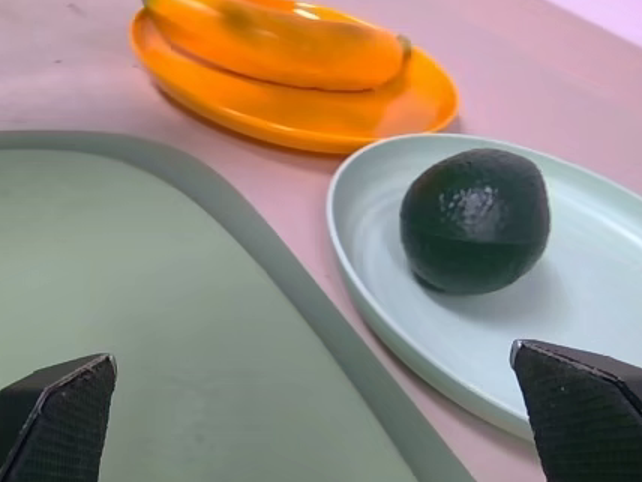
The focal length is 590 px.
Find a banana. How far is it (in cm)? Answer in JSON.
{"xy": [272, 38], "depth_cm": 33.6}
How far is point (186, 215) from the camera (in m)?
0.249
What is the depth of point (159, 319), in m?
0.208
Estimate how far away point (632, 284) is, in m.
0.279
